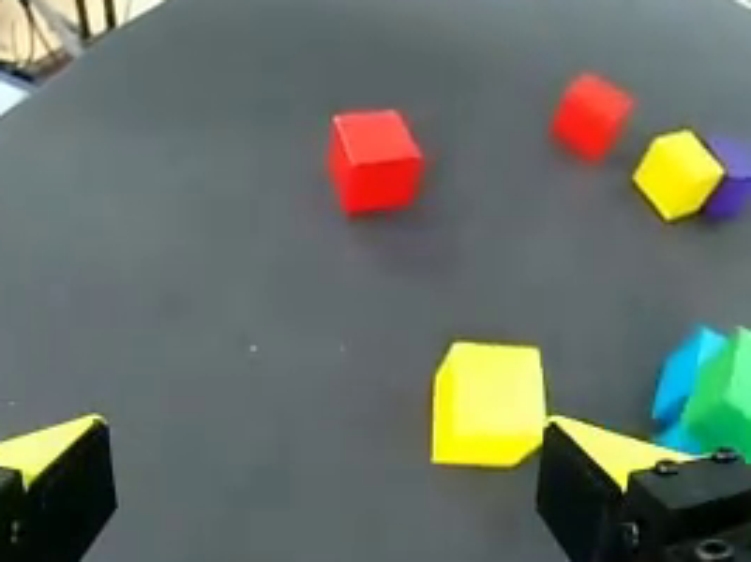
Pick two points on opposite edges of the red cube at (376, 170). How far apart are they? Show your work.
Physical size: about 4.2 cm
Edge pixels: (368, 113), (383, 210)
Apparent size = sqrt((383 - 368)^2 + (210 - 113)^2) = 98 px
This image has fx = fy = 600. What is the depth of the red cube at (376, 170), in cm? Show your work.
Distance from the camera = focal length * physical size / apparent size = 600 * 4.2 / 98 = 25.7 cm
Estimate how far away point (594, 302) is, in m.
0.23
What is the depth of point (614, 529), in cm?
7.3
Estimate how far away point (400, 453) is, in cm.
18.7
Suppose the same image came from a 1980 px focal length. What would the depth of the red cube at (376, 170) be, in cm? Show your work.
Distance from the camera = focal length * physical size / apparent size = 1980 * 4.2 / 98 = 84.9 cm
